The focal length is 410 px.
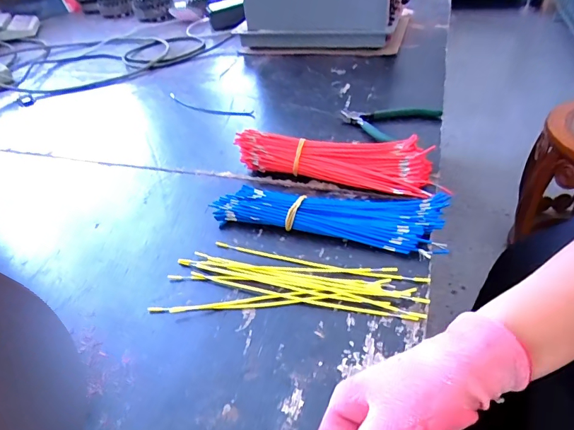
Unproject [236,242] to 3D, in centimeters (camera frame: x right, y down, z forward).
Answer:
(-5.8, 3.1, 47.3)

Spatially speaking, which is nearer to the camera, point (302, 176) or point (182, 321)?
point (182, 321)

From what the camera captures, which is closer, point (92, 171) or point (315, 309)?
point (315, 309)

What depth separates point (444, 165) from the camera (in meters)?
1.37

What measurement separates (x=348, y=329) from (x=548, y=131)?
78.4 centimetres

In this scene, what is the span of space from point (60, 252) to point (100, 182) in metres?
0.13

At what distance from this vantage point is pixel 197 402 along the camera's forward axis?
1.099 ft

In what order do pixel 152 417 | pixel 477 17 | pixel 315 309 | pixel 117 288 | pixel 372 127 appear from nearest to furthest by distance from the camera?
pixel 152 417 → pixel 315 309 → pixel 117 288 → pixel 372 127 → pixel 477 17

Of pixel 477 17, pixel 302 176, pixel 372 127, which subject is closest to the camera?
pixel 302 176

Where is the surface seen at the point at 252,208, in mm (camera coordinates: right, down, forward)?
(-40, -8, 481)

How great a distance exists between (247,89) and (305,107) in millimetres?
150

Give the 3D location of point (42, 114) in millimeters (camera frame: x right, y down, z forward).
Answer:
(-483, -198, 817)

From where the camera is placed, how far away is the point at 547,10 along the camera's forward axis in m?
2.12

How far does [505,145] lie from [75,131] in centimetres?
151.9

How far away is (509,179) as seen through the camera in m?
1.27

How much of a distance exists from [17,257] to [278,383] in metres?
0.36

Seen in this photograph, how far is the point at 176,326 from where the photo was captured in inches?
15.59

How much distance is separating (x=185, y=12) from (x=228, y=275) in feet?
3.25

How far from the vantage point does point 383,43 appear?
0.81m

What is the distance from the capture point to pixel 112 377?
14.16 inches

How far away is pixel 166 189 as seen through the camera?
0.56 metres

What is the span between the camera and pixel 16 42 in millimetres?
1095

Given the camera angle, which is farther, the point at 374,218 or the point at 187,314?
the point at 374,218
